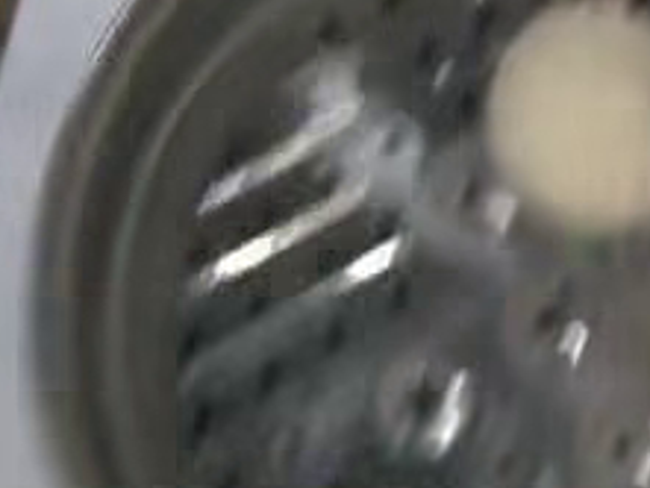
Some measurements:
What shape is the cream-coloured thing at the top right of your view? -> Round
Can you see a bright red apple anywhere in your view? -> No, there isn't one.
I need the actual distance from point x=330, y=74 to point x=127, y=33, not the on-screen one. Tell me briefly. -> Approximately 8.9 centimeters.
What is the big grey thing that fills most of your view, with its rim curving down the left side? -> A metal pan or steamer with holes
How far is the steamer at pixel x=275, y=274 from where the picture was taken? Tell me briefly. -> Estimated at 33.4 centimeters.
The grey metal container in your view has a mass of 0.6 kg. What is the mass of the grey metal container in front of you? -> The grey metal container has a mass of 0.6 kg.
If you measured straight from point x=548, y=74 to the steamer at pixel x=275, y=274 with a ruler, what would you get? Tell me briefly. -> Best guess: 11.1 centimeters.
